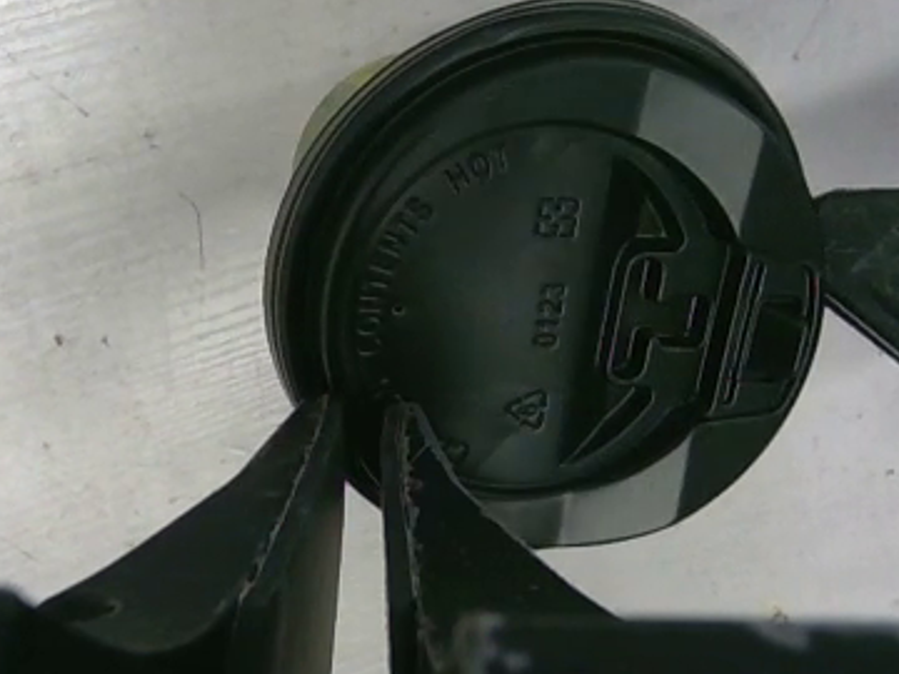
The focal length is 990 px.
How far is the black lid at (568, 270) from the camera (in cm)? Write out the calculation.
Actual span: about 8.7 cm
Opposite edges: (268, 270), (817, 270)
Apparent span = 817 - 268 = 549 px
Distance = focal length * actual span / apparent span = 990 * 8.7 / 549 = 15.7 cm
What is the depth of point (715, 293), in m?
0.154
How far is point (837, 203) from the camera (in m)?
0.154
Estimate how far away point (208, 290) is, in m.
0.256
